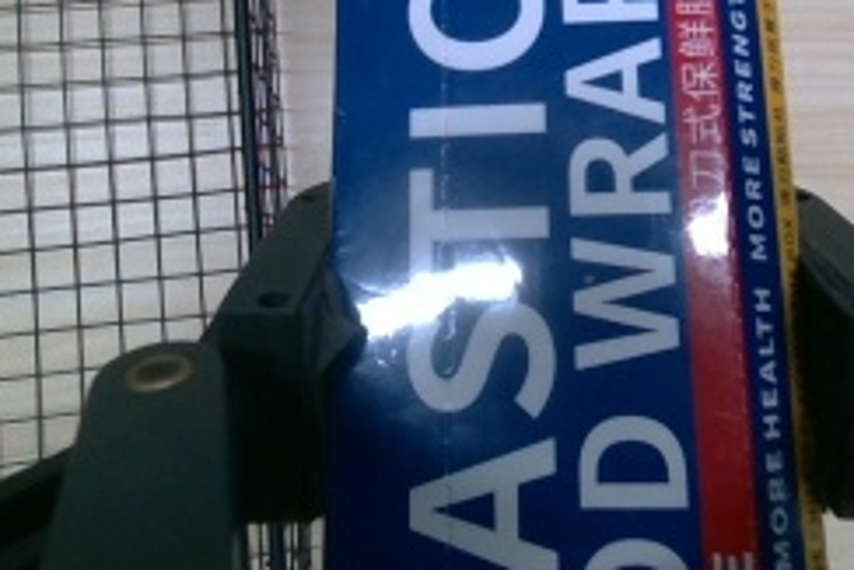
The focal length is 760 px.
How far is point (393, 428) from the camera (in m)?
0.08
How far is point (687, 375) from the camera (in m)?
0.08
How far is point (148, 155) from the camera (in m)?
0.24
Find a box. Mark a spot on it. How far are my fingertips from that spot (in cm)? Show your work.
Where the fingertips would meet: at (541, 236), depth ≈ 11.4 cm
Box: at (565, 424), depth ≈ 7.6 cm
Ahead = object depth - fingertip depth = 7.6 - 11.4 = -3.8 cm
Right of the fingertips ≈ -0.1 cm
Down from the fingertips ≈ 1.6 cm
Distance = √(ahead² + right² + down²) = √((-3.8)² + (-0.1)² + 1.6²) = 4.1 cm
